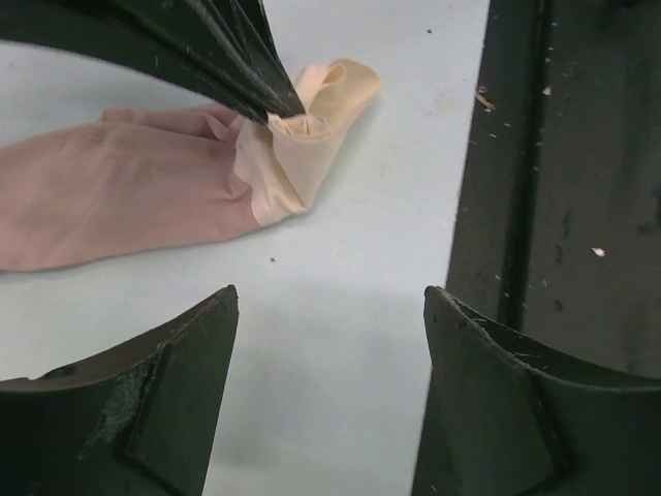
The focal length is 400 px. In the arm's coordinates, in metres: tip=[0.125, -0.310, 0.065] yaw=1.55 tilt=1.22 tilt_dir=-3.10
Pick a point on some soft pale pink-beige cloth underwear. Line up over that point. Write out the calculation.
Soft pale pink-beige cloth underwear: pixel (134, 181)
Where the gripper would land: (349, 322)
Error right in the picture ≈ -0.117 m
Error up in the picture ≈ 0.079 m
Picture right, in the arm's axes = (cos(yaw), sin(yaw)) = (cos(1.55), sin(1.55)) = (0.021, 1.000)
Picture up, in the arm's axes = (-sin(yaw), cos(yaw)) = (-1.000, 0.021)
Move = error right × picture right + error up × picture up = -0.117 × (0.021, 1.000) + 0.079 × (-1.000, 0.021) = (-0.081, -0.115) m
Goal = tip + move = (0.125, -0.310) + (-0.081, -0.115) = (0.044, -0.425) m
Length of the move = √((-0.081)² + (-0.115)²) = 0.141 m
Lined up already (within 0.02 m)? 0.141 ≥ 0.02, so no
